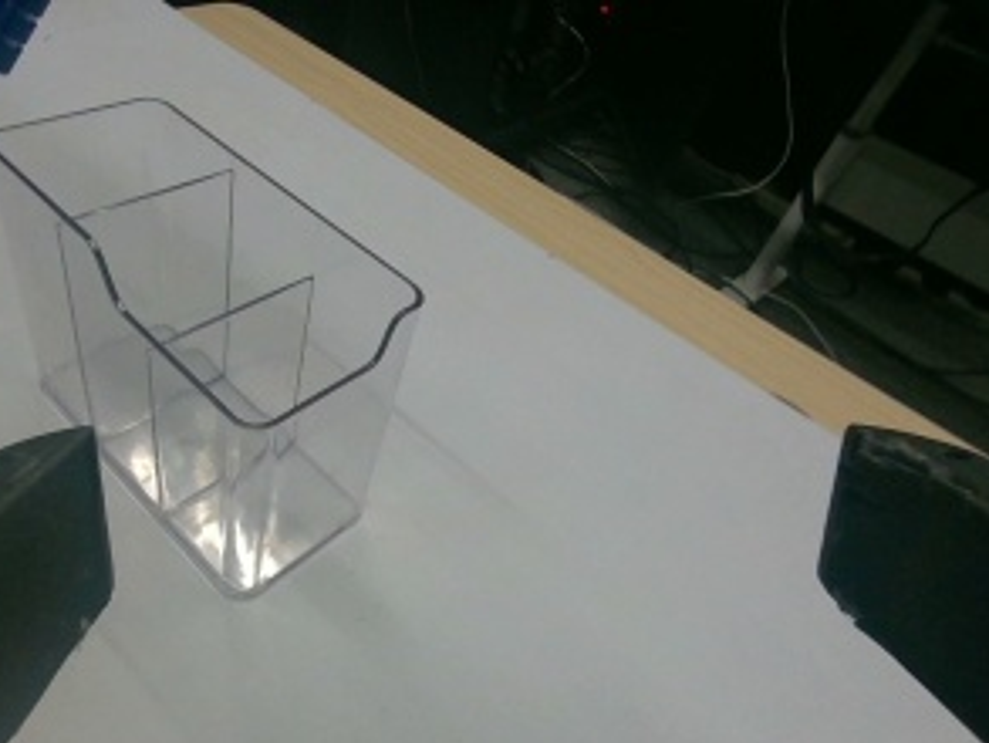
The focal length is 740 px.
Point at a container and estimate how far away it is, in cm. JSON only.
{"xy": [224, 319], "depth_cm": 20.6}
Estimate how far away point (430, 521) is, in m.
0.27
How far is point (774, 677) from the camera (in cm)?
24.9
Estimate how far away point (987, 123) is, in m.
1.34
